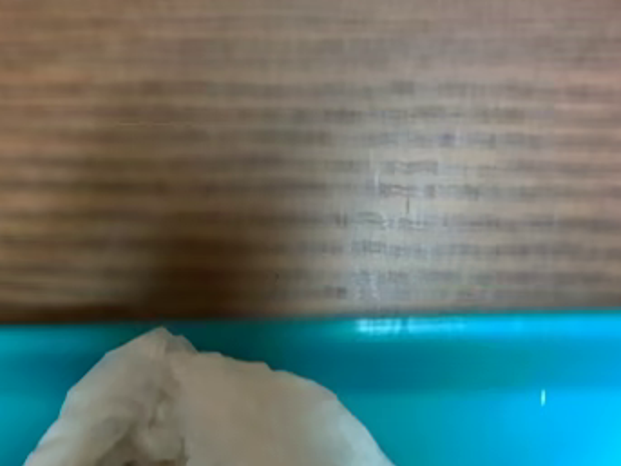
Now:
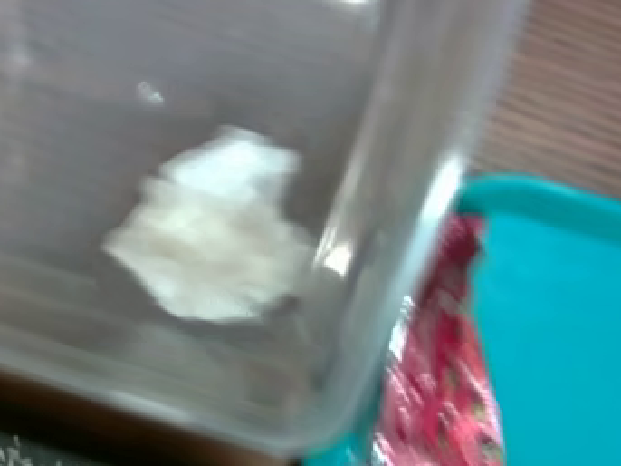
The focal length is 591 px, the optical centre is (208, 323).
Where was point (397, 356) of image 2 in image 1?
out of view
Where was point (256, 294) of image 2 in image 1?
out of view
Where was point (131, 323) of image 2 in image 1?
out of view
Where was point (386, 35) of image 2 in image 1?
out of view
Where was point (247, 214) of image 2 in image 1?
out of view
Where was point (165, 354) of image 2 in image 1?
out of view
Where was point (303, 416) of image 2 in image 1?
out of view
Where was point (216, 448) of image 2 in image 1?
out of view
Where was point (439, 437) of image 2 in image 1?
out of view
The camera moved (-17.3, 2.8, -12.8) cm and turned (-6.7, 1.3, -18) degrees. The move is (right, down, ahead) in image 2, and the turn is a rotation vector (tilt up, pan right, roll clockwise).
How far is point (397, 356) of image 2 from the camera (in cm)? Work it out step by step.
In image 1: out of view, so can't triangulate
Depth by eye ≈ 22.7 cm
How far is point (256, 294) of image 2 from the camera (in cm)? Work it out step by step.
In image 1: out of view, so can't triangulate
Depth by eye ≈ 23.9 cm
